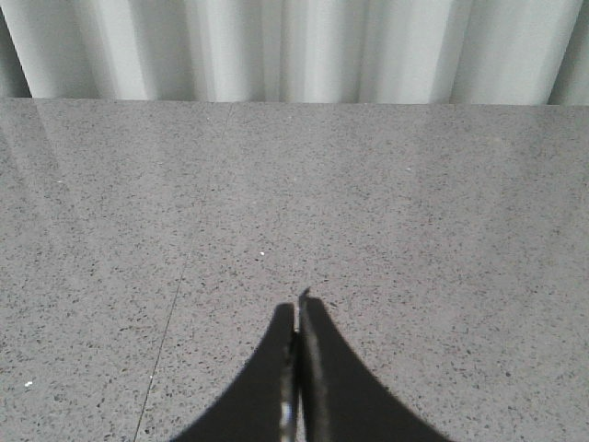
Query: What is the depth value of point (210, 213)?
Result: The distance from the camera to point (210, 213) is 438 mm.
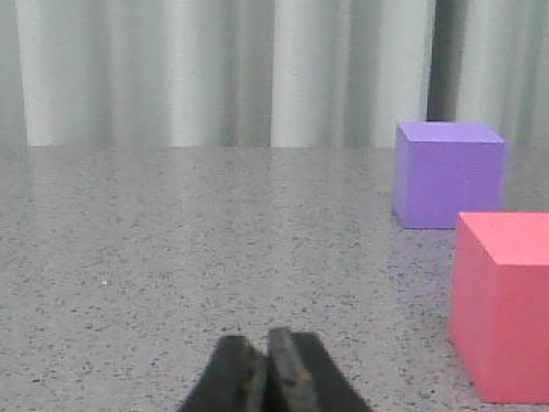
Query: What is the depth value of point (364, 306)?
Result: The distance from the camera to point (364, 306) is 380 mm.
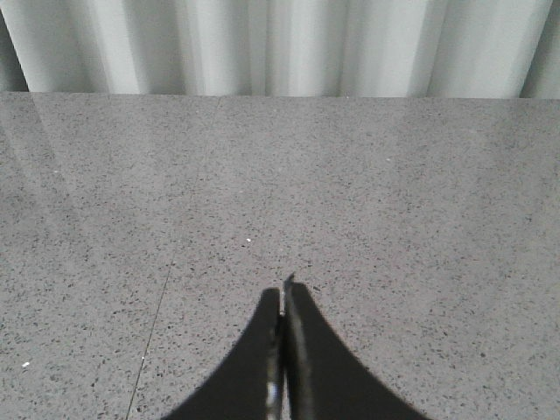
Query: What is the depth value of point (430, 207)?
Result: The distance from the camera to point (430, 207) is 435 mm.
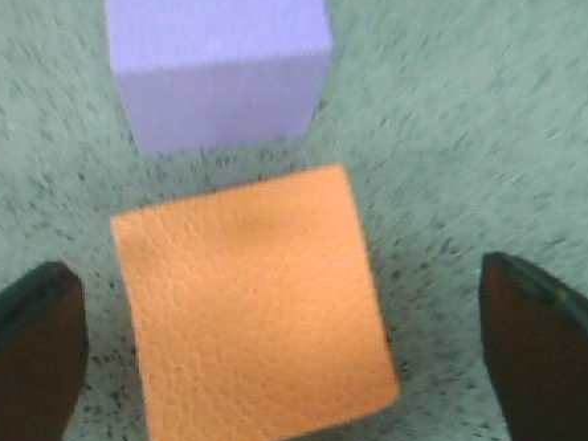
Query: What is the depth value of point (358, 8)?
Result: The distance from the camera to point (358, 8) is 249 mm.
